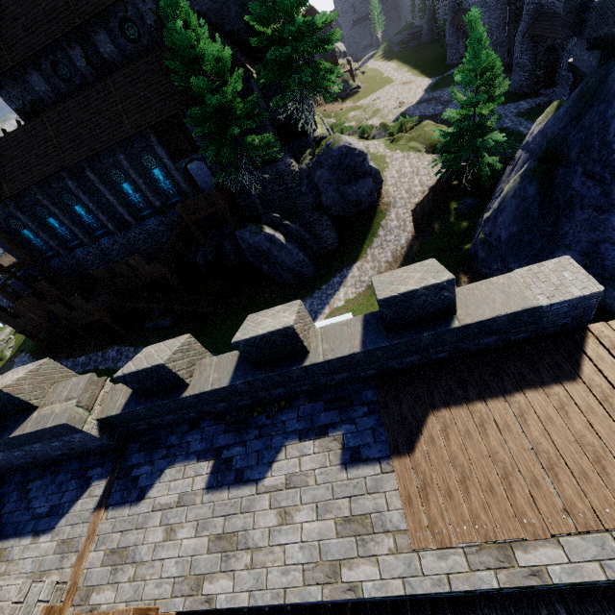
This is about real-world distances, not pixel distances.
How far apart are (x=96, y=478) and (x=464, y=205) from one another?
26567mm

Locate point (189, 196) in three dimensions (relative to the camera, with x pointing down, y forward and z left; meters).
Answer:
(-9.05, 25.06, 9.59)

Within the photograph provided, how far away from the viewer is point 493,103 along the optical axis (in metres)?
19.8

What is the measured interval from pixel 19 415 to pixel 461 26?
6241 centimetres

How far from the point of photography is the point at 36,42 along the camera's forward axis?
804 inches

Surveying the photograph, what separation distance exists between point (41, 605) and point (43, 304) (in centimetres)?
2641

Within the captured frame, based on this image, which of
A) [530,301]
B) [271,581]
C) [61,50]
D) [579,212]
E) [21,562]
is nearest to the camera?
[271,581]

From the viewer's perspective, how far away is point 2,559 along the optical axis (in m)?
7.17

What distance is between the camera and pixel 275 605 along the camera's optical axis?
18.0ft

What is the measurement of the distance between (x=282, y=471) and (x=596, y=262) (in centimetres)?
1736

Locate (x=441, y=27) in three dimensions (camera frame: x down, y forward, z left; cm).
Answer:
(-5147, 5650, -2463)

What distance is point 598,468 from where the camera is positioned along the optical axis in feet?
14.7

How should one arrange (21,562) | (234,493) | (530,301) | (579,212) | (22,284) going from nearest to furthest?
(530,301) → (234,493) → (21,562) → (579,212) → (22,284)

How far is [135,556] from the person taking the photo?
20.0ft

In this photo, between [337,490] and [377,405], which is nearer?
[337,490]

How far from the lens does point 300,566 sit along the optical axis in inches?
198

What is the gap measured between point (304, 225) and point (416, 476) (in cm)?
2263

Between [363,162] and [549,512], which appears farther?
[363,162]

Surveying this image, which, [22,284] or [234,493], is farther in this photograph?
[22,284]

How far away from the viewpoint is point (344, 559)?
489cm

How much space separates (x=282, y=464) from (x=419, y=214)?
848 inches

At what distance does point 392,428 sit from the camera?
233 inches

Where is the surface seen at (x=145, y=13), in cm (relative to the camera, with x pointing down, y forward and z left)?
(-1888, 1978, 1042)
